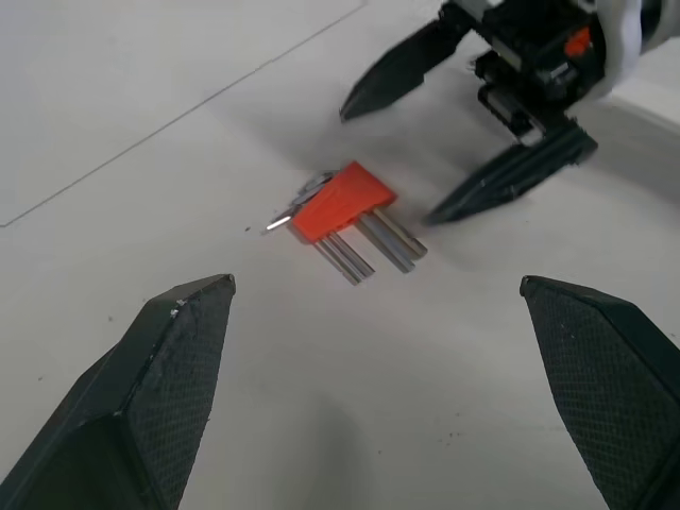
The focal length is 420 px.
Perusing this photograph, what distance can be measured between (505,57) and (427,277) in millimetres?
104

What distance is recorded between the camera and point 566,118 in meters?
0.177

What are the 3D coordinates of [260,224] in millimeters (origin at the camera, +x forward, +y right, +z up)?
(208, -39, 16)

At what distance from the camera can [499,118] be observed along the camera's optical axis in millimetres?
207

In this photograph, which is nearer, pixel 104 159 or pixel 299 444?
pixel 299 444

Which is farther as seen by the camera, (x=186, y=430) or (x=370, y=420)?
(x=370, y=420)

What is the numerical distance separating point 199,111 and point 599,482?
0.841 feet

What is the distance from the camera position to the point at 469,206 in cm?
18.2

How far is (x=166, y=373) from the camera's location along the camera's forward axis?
0.066m

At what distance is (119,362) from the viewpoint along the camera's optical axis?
0.063 meters

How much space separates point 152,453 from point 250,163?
189mm

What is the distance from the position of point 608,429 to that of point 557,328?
0.073 ft

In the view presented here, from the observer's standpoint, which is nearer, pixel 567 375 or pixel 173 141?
pixel 567 375

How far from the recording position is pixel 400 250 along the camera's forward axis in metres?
0.202

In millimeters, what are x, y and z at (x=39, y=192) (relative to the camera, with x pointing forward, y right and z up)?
(213, -153, 33)

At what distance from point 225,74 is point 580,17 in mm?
203

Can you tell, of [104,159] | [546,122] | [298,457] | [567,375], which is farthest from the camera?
[104,159]

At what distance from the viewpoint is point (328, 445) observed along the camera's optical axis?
0.147 meters

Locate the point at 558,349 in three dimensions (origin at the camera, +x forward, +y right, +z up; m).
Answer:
(0.087, 0.046, -0.019)

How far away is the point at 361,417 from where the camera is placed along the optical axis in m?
0.155

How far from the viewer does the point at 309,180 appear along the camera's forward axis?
0.226 meters

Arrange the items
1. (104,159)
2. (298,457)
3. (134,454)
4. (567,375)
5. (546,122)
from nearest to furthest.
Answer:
(134,454)
(567,375)
(298,457)
(546,122)
(104,159)

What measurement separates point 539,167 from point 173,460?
0.170m
